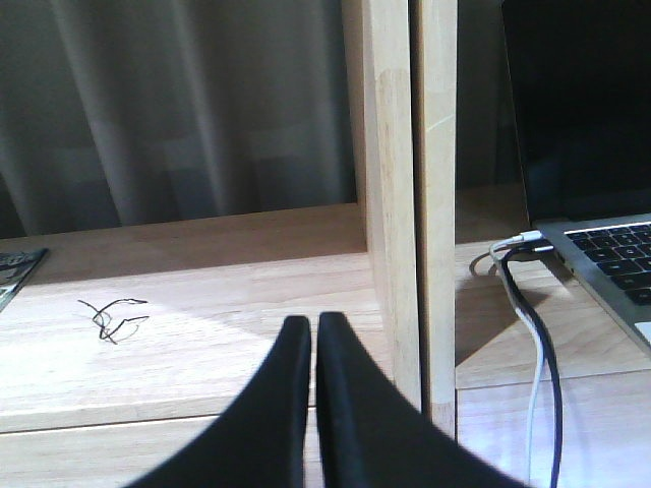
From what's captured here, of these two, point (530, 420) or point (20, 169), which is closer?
point (530, 420)

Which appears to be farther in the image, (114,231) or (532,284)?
(114,231)

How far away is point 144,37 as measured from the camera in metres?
0.597

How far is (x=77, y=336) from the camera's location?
42.0 centimetres

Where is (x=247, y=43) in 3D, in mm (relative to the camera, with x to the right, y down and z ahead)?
(-79, -215, 606)

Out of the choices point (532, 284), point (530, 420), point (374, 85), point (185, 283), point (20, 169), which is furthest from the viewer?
point (20, 169)

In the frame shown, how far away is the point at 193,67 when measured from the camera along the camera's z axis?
2.013ft

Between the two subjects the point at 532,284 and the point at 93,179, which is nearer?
the point at 532,284

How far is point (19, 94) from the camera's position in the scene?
2.058ft

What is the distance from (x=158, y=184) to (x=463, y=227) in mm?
398

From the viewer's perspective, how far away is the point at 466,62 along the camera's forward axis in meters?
0.605

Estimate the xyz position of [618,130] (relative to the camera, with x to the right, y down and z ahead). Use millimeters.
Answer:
(291, -88, 485)

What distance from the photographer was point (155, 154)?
66.1cm

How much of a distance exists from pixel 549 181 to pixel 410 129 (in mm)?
285

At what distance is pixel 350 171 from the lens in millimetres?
669

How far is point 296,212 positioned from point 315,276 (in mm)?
153

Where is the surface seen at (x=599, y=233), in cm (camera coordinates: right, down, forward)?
(25.5, 1.0, 45.3)

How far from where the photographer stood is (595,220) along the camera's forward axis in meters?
0.474

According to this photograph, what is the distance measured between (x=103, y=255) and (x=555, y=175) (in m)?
0.475

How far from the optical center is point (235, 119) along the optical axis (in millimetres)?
646

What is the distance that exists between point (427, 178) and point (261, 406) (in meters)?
0.217

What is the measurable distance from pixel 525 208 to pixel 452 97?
329 millimetres

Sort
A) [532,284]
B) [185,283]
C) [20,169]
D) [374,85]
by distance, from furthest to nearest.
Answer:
1. [20,169]
2. [185,283]
3. [532,284]
4. [374,85]
